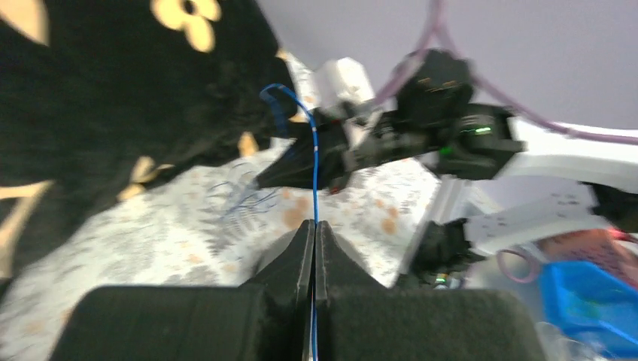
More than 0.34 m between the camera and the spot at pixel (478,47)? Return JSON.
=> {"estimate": true}
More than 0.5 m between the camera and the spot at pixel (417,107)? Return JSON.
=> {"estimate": false}
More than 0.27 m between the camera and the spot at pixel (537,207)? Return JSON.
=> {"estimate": true}
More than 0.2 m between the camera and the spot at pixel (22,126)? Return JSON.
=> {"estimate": true}
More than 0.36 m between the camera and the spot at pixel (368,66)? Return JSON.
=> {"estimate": true}
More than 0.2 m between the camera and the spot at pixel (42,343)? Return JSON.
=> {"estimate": true}
